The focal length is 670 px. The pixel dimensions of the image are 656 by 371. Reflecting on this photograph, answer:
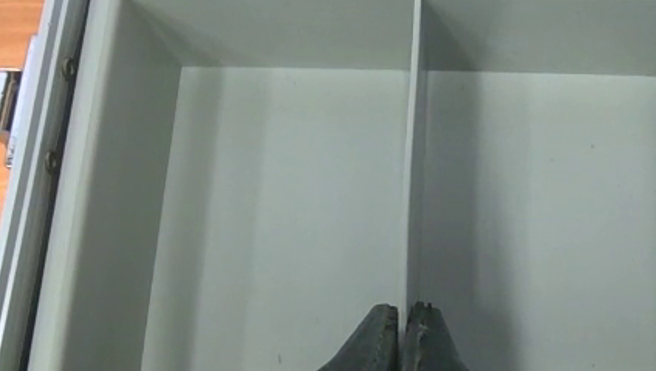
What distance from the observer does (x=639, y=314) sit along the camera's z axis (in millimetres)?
146

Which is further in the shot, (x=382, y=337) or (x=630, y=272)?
(x=630, y=272)

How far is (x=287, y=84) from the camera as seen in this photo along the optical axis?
17.7 centimetres

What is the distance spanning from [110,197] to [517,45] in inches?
3.90

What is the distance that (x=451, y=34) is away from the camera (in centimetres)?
15.8

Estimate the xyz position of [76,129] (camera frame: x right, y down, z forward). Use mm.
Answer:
(-51, -11, 147)

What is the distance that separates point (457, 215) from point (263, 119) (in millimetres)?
55

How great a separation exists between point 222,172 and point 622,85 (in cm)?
10.4

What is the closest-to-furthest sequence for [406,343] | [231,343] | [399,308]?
1. [406,343]
2. [399,308]
3. [231,343]

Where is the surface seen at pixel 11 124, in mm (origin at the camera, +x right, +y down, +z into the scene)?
(-64, -12, 147)

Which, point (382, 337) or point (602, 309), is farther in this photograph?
point (602, 309)

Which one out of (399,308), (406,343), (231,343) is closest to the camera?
(406,343)

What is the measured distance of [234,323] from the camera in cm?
16.3

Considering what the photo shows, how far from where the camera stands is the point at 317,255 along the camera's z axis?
0.16 metres

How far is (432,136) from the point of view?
16.8 centimetres

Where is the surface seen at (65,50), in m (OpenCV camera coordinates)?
(-0.054, -0.028, 0.150)

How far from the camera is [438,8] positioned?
0.15 m

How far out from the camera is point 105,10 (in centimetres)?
15.4

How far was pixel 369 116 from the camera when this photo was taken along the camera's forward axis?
0.563 feet

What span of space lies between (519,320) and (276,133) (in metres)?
0.08

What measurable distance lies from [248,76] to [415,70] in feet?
0.17

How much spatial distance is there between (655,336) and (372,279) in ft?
0.22

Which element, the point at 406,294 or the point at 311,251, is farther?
the point at 311,251
